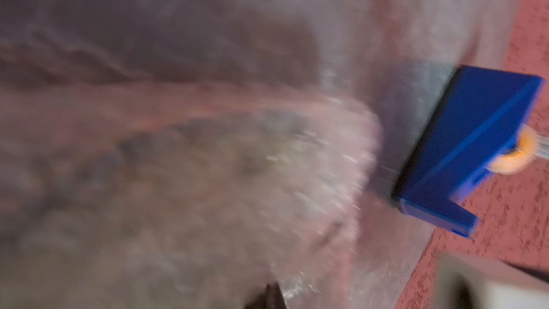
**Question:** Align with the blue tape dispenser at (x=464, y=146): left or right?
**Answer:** right

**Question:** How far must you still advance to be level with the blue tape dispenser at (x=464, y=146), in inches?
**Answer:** 5.8

